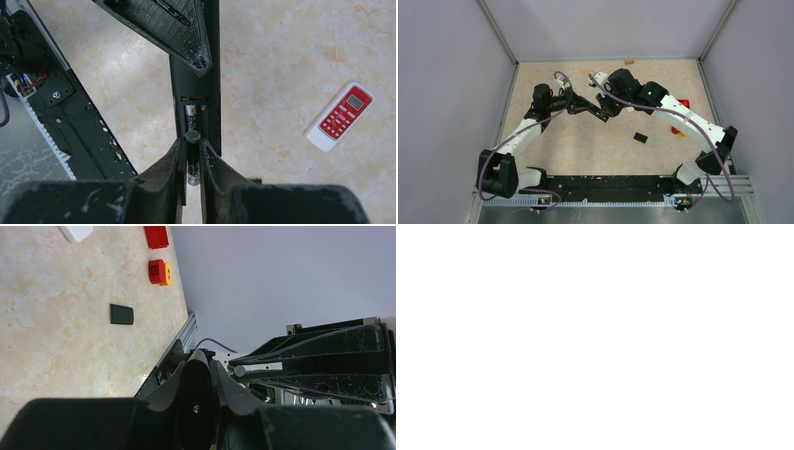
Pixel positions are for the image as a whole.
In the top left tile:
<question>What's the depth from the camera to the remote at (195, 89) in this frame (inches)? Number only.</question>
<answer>6.0</answer>
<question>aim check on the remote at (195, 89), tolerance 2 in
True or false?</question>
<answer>True</answer>
